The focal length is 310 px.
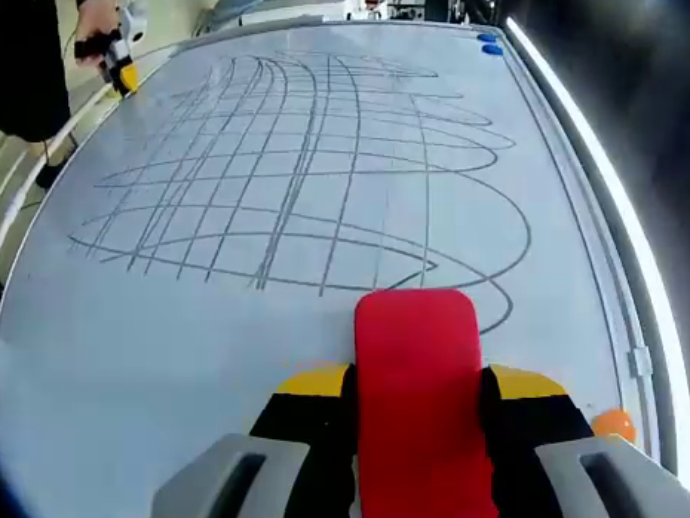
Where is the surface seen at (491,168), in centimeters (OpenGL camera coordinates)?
(9.5, 5.9, -18.3)

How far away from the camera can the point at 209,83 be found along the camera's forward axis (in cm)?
32.1

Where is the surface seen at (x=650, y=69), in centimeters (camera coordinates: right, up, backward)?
(184.6, 118.9, -95.7)

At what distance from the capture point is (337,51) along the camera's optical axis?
12.72 inches

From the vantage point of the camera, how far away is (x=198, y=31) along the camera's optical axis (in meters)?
1.290

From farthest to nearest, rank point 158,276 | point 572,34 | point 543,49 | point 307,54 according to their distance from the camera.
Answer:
point 543,49
point 572,34
point 307,54
point 158,276

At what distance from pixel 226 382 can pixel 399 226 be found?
0.122m

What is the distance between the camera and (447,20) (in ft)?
11.506

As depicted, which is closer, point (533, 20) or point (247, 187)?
point (247, 187)

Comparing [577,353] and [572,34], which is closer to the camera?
[577,353]

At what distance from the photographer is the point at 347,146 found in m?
0.212

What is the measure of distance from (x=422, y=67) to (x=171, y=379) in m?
0.340

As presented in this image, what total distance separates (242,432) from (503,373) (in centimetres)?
11.3

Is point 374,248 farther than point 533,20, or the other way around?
point 533,20

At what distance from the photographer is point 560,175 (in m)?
0.172

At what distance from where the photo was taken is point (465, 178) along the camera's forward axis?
7.15 inches

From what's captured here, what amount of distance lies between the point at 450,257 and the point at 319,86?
21.7 cm

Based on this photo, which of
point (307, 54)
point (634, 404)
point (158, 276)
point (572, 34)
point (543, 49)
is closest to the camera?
point (634, 404)

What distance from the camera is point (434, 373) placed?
105 mm

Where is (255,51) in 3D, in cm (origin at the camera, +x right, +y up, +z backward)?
(-14.5, 28.8, -36.7)

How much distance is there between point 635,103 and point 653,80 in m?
0.232

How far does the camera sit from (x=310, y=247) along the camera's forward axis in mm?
169

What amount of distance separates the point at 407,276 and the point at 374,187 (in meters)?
0.064
